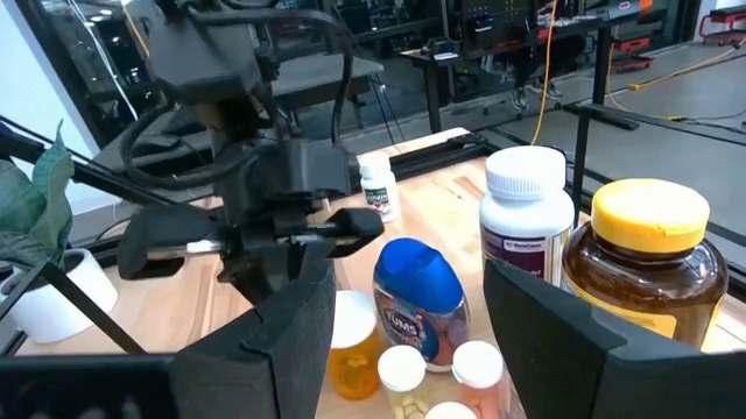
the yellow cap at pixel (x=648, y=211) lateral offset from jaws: right by 110 millimeters
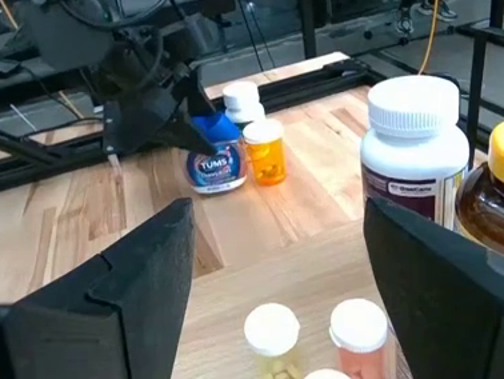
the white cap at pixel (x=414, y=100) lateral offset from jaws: right by 84 millimeters
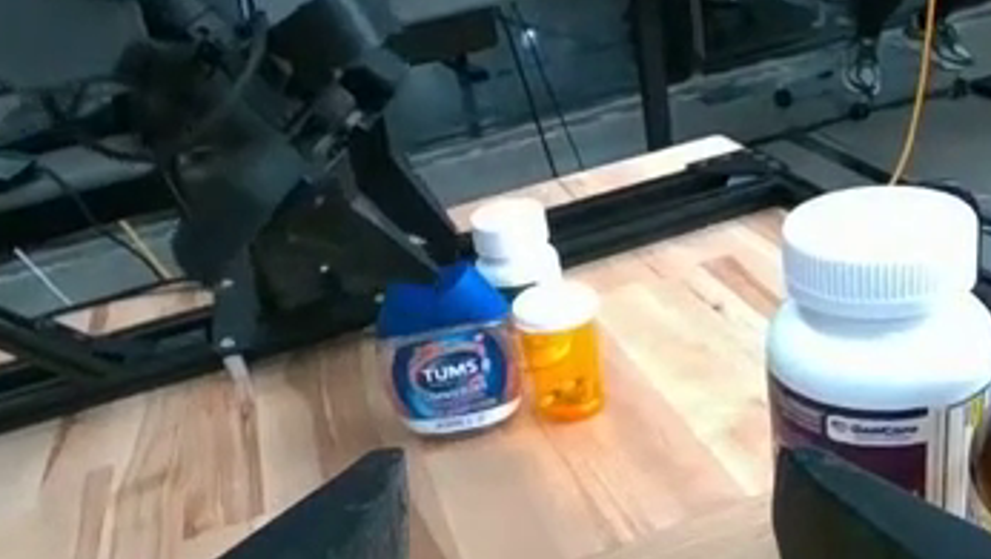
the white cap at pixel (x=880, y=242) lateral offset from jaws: right by 84 millimeters
